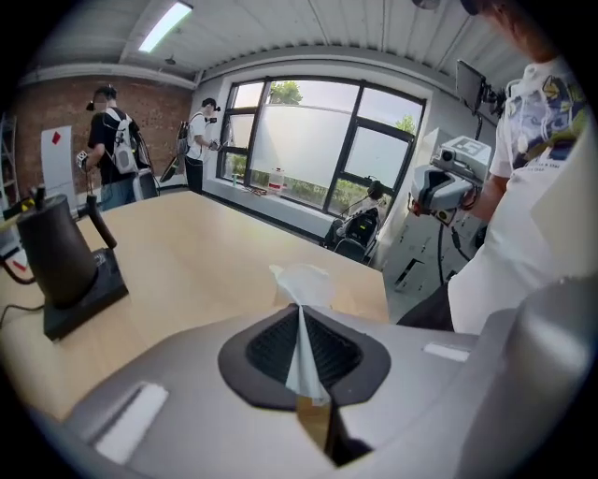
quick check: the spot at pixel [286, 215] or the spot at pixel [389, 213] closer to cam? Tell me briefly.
the spot at pixel [389, 213]
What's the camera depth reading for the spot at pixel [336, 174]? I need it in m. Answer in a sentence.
I'd say 2.00m.
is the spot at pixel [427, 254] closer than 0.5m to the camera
No
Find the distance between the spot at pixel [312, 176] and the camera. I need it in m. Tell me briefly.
Roughly 2.17m from the viewpoint.
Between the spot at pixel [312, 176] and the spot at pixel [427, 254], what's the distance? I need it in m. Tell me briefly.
1.93m
